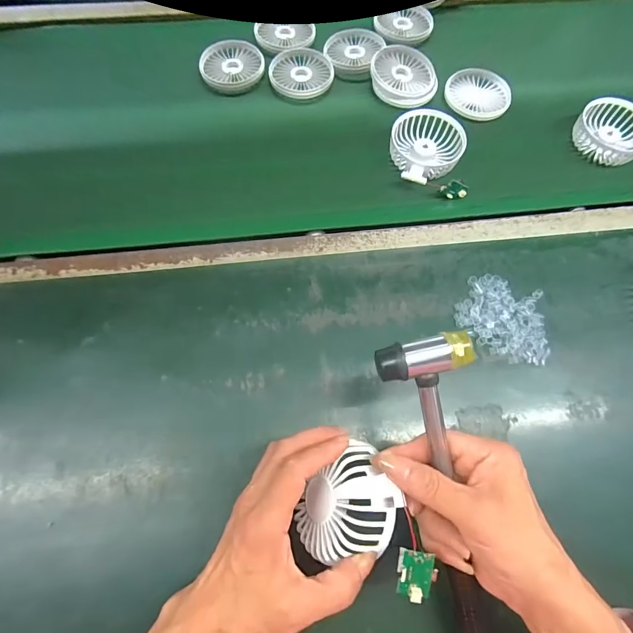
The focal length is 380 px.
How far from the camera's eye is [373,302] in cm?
39.5

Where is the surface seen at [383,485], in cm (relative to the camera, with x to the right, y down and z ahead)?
(4.6, 11.7, 26.0)

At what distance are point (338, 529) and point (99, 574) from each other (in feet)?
0.667

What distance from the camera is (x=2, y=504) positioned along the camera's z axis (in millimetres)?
317

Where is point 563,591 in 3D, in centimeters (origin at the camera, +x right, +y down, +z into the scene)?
(14.0, 15.6, 21.4)

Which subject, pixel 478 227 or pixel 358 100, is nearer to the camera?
pixel 478 227

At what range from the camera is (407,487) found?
23.9cm

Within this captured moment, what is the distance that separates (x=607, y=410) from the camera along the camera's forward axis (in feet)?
1.201

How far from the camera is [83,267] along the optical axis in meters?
0.401

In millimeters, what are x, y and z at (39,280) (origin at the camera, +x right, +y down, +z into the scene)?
(-287, -38, 391)

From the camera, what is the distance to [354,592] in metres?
0.235

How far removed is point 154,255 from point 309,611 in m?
0.349

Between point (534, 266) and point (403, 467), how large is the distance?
29.2 cm

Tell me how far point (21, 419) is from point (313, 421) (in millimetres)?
264

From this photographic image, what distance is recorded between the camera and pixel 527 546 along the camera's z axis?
0.218m

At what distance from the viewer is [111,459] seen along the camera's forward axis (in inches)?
13.13

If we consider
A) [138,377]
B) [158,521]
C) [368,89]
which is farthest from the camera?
[368,89]

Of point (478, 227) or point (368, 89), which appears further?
point (368, 89)

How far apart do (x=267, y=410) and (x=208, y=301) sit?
0.419ft

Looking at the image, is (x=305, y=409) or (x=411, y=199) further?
(x=411, y=199)

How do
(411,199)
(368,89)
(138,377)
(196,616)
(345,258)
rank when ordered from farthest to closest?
(368,89), (411,199), (345,258), (138,377), (196,616)

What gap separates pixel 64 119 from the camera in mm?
498

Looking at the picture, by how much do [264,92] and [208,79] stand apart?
7.7cm
